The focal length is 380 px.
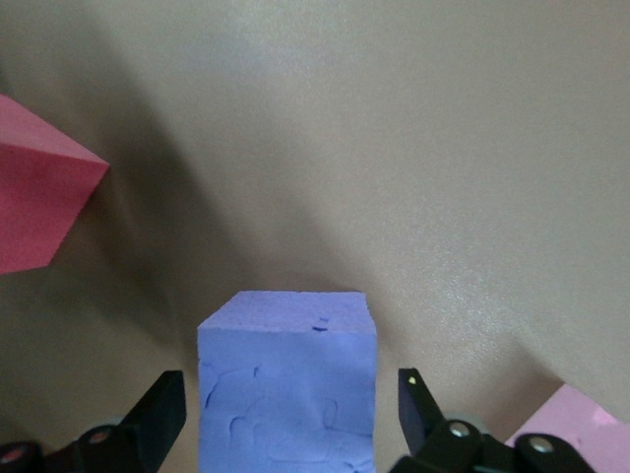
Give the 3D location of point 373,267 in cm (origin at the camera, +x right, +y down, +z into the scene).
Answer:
(2.6, 1.4, 17.8)

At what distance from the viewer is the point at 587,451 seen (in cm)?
14.6

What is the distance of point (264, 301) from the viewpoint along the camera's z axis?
161 millimetres

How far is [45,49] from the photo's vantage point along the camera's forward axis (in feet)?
0.580

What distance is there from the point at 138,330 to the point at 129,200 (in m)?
0.063

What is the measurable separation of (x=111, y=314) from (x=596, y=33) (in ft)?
0.851

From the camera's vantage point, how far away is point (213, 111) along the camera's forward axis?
0.177 m

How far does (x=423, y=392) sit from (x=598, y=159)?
134mm

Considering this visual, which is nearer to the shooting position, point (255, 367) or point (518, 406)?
point (255, 367)

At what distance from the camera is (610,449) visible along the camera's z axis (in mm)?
140

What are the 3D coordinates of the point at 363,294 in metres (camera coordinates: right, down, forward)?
(0.021, 0.026, 0.177)

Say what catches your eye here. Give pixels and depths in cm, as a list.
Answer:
- purple block [287, 394]: 12.1 cm

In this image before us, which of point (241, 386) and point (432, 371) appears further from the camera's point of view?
point (432, 371)

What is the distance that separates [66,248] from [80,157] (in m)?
0.050

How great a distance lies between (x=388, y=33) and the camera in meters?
0.173

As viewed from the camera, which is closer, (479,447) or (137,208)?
(479,447)

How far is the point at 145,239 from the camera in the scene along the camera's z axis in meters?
0.182

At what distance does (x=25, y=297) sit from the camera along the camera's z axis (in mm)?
185
